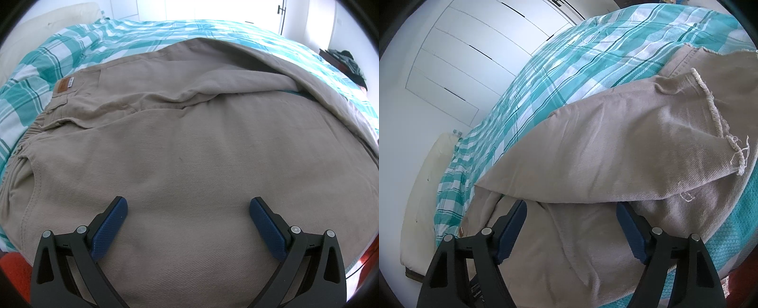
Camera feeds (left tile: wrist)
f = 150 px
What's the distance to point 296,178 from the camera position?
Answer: 0.098 m, roughly.
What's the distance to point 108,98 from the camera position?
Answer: 0.176 m, roughly.
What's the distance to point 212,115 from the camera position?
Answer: 0.146 m, roughly.
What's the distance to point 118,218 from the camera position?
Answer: 0.083 m, roughly.
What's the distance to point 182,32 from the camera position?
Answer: 0.484 m, roughly.
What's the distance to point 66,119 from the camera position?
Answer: 0.137 m, roughly.
